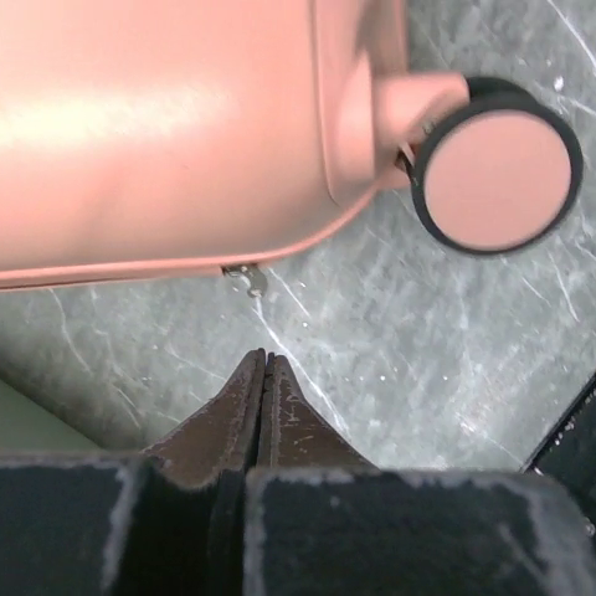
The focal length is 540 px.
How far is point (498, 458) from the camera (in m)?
0.385
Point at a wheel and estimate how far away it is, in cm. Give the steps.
Pixel: (498, 168)
Edges: (453, 113), (538, 238)
Size in the image = √((538 - 453)² + (238 - 113)²) = 151 px
Real size ≈ 5.1 cm
Distance = focal length × real size / size in the image = 540 × 5.1 / 151 = 18.2 cm
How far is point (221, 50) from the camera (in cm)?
15.6
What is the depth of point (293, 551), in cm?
3.1
